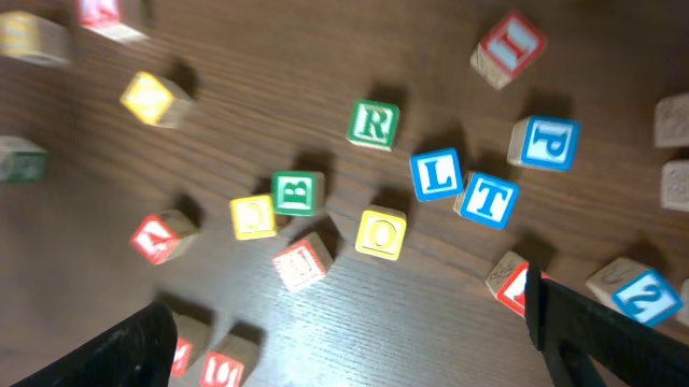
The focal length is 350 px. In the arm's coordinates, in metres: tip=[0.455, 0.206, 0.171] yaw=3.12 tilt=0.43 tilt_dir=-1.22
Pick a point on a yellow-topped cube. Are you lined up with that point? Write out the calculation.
Yellow-topped cube: at (383, 220)
Spot straight below the gripper: (377, 237)
Gap right in the picture: about 0.005 m
Gap up in the picture: about 0.012 m
Picture right, in the arm's axes = (cos(yaw), sin(yaw)) = (cos(3.12), sin(3.12)) = (-1.000, 0.022)
Picture up, in the arm's axes = (-sin(yaw), cos(yaw)) = (-0.022, -1.000)
Move = gap right * picture right + gap up * picture up = 0.005 * (-1.000, 0.022) + 0.012 * (-0.022, -1.000) = (-0.005, -0.012) m
Target = tip + move = (0.455, 0.206) + (-0.005, -0.012) = (0.450, 0.194) m
Distance to move = sqrt((-0.005)^2 + (-0.012)^2) = 0.013 m
Lined up (within 0.02 m)? 0.013 < 0.02, so yes
